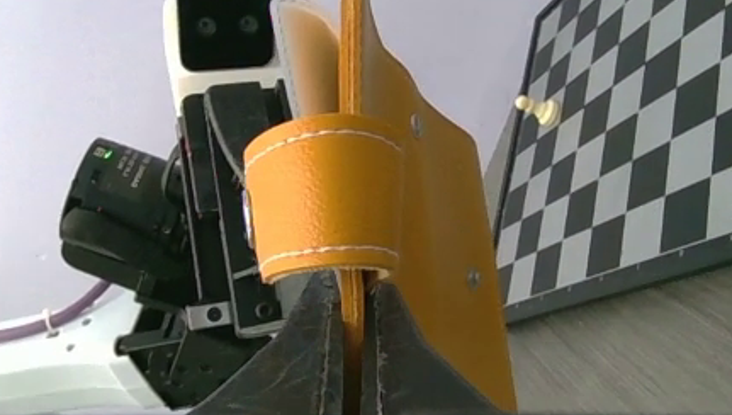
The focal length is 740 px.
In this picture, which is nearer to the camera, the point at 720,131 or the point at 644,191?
the point at 720,131

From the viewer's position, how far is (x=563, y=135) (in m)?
0.561

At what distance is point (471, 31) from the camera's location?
793 millimetres

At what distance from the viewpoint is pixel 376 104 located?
0.133 meters

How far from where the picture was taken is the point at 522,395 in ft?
1.734

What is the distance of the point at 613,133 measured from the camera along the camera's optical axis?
19.11 inches

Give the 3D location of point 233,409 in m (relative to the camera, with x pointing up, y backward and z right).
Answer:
(-0.022, -0.079, -0.014)

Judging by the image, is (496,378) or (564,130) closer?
(496,378)

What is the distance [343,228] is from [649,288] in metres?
0.339

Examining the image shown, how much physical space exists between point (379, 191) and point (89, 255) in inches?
11.99

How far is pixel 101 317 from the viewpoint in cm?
43.5

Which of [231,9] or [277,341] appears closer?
[277,341]

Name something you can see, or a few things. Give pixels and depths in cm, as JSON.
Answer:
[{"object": "orange cover", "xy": [432, 221], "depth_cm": 15.1}]

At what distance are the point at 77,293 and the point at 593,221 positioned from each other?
575 mm

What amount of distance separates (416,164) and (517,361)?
0.434 metres

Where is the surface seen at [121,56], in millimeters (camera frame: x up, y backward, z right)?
(155, -757, -252)

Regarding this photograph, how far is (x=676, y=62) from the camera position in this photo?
0.440m

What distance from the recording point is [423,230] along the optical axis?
14.7 centimetres
